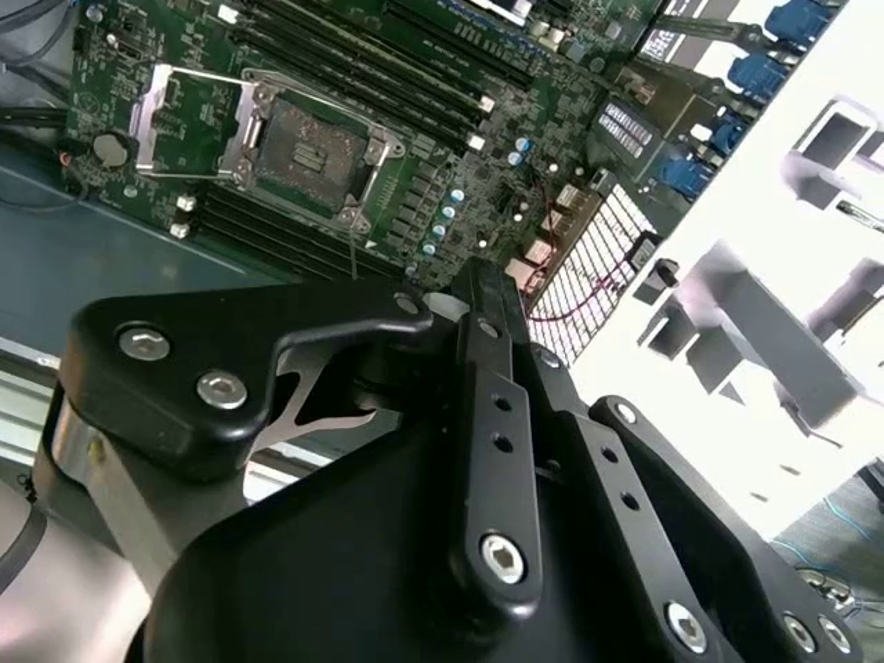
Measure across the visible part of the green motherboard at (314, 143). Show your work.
Real size ≈ 32.0 cm
Endpoints: (66, 143), (584, 143)
Size in pixels = 584 - 66 = 518 px
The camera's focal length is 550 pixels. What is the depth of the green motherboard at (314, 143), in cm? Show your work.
Depth = focal length · real size / size in pixels = 550 · 32.0 / 518 = 34.0 cm
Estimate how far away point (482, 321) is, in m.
0.124
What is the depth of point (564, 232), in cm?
33.9
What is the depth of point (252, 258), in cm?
37.5
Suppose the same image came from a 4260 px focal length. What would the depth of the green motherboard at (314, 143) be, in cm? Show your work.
Depth = focal length · real size / size in pixels = 4260 · 32.0 / 518 = 263.2 cm
